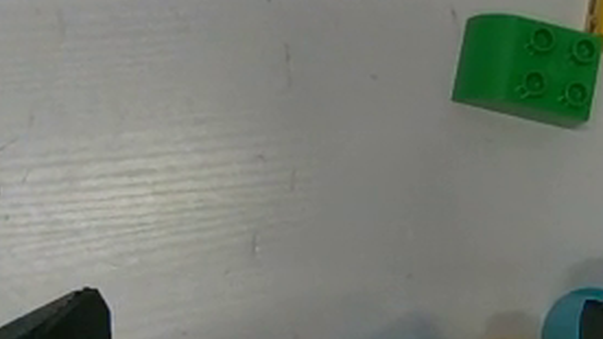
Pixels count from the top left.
Is the green brick at x=531, y=71 narrow enough for a parallel gripper with a 8 centimeters stroke? yes
Which horizontal direction must the green brick at x=531, y=71 itself travel to be centred in the picture? left
